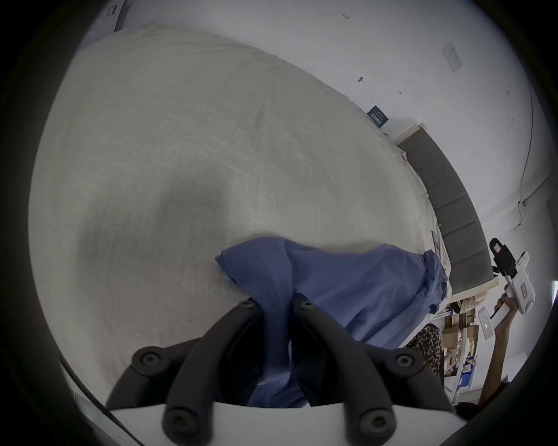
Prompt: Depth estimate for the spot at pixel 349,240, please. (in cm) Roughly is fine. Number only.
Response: 18

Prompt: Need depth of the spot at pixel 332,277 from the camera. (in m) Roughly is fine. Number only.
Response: 0.14

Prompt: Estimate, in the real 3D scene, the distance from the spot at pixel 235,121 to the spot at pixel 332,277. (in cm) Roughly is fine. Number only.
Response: 19

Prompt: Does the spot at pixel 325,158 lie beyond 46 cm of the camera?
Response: No

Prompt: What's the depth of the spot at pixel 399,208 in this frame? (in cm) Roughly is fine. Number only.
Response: 36

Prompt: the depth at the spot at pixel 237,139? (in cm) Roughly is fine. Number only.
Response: 15

